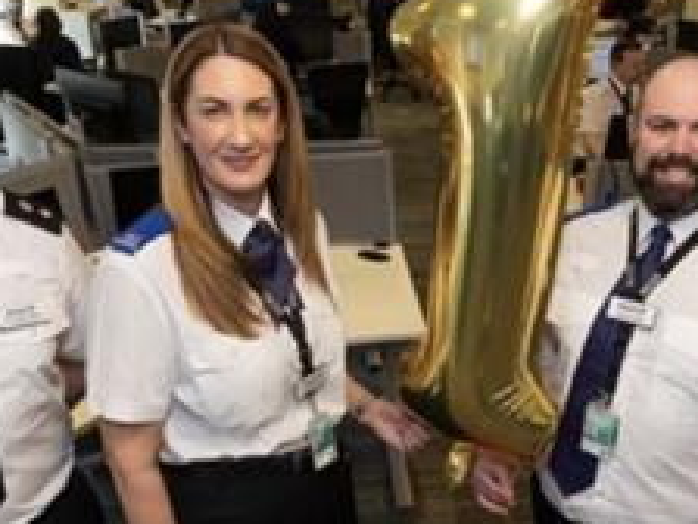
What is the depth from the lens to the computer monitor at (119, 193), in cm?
257.0
